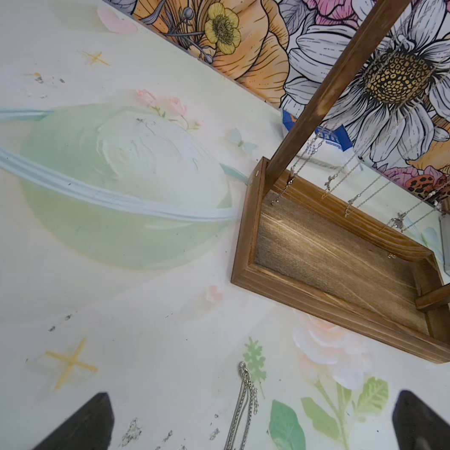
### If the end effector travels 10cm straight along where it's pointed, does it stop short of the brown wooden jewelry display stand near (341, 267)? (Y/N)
Y.

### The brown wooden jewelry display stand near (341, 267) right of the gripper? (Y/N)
Y.

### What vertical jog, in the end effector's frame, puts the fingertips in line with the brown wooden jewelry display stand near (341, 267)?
10.0cm down.

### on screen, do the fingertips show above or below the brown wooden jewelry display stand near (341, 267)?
Below.

